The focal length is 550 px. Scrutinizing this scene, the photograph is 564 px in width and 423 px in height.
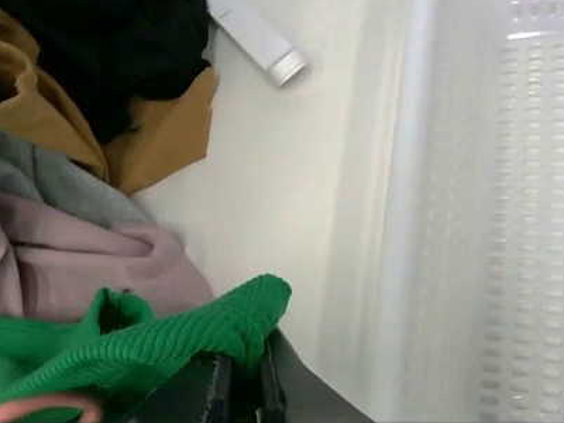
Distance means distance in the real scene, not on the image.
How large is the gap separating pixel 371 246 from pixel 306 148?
0.096 metres

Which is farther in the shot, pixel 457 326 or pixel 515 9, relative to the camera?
pixel 515 9

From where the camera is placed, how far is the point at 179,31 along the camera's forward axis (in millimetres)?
447

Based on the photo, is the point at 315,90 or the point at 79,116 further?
the point at 315,90

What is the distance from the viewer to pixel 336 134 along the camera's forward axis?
0.427m

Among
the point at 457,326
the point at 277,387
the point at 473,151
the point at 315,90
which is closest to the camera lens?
the point at 277,387

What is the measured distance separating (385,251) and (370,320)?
107 millimetres

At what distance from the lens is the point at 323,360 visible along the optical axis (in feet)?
1.198

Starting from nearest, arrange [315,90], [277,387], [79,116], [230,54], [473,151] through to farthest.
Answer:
[277,387], [473,151], [79,116], [315,90], [230,54]

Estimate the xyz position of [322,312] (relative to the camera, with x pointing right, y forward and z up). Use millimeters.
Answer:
(27, 378, -70)

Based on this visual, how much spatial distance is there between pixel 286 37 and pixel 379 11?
0.254 ft

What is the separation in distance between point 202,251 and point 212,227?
0.81 inches

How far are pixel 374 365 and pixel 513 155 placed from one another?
195 millimetres

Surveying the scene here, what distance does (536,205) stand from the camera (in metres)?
0.358

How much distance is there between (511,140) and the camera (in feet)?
1.243

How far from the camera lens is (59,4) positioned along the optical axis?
37.1cm

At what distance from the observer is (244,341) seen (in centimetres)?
11.7

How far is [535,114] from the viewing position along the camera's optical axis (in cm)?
38.1

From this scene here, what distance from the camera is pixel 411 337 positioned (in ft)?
0.860

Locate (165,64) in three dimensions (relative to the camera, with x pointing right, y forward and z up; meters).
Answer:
(-0.092, 0.443, 0.116)

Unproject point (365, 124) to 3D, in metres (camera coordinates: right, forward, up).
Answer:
(0.062, 0.423, 0.064)

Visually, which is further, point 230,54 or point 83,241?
point 230,54

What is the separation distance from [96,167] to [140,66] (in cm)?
8.5
